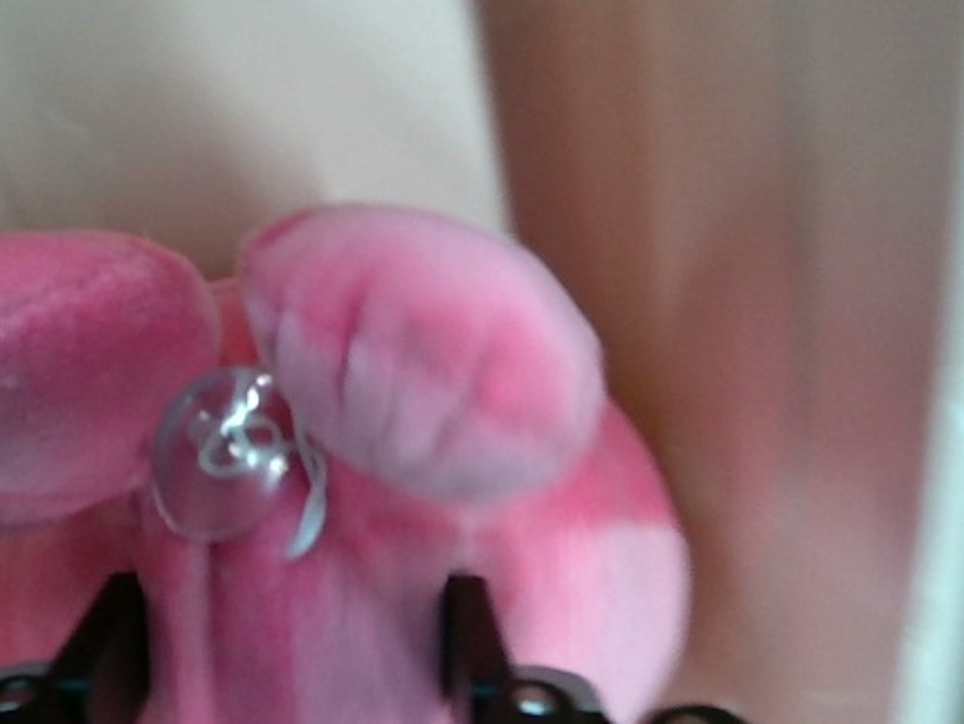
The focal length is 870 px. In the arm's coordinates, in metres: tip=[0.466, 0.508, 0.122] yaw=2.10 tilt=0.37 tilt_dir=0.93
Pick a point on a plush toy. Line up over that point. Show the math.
Plush toy: at (401, 349)
Spot straight below the gripper: (305, 623)
Offset right in the image ≈ 0.016 m
Offset up in the image ≈ 0.058 m
Image right, in the arm's axes = (cos(yaw), sin(yaw)) = (cos(2.10), sin(2.10)) = (-0.505, 0.863)
Image up, in the arm's axes = (-sin(yaw), cos(yaw)) = (-0.863, -0.505)
Move = offset right * image right + offset up * image up = 0.016 * (-0.505, 0.863) + 0.058 * (-0.863, -0.505) = (-0.058, -0.015) m
New position = tip + move = (0.466, 0.508) + (-0.058, -0.015) = (0.408, 0.493) m
Distance to move = sqrt((-0.058)^2 + (-0.015)^2) = 0.060 m
Lined up to begin with (within 0.02 m)? 0.060 >= 0.02, so no
